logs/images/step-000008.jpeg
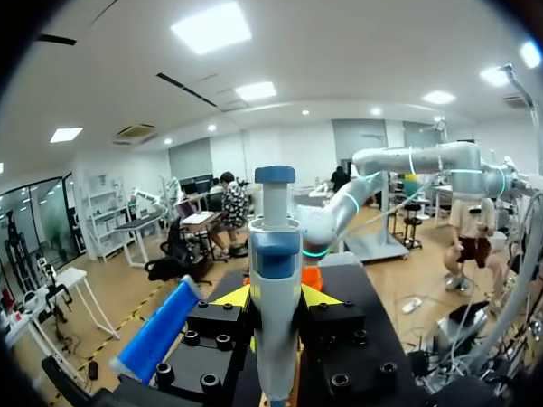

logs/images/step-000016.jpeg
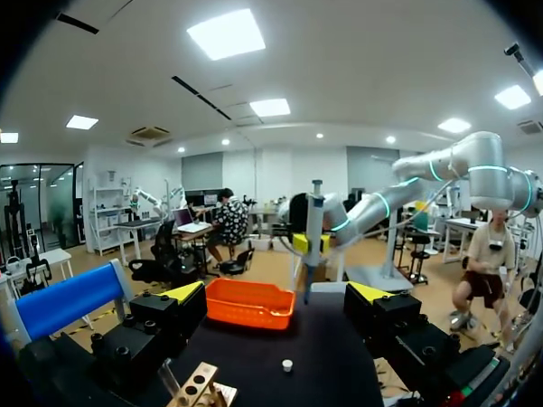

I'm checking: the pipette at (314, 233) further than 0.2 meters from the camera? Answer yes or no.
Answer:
Yes
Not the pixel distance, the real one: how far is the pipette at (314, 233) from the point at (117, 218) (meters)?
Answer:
4.93
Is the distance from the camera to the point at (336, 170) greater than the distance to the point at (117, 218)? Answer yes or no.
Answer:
Yes
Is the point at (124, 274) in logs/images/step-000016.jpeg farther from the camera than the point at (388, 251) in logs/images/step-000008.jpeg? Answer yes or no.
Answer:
No
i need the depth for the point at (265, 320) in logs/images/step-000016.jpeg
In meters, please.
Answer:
0.47
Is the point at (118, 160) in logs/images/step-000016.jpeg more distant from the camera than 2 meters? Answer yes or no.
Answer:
Yes
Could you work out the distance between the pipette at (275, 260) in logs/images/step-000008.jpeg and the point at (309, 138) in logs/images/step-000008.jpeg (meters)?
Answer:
5.54
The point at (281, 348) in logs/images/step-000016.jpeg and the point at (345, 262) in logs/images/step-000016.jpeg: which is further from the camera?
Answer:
point at (345, 262) in logs/images/step-000016.jpeg
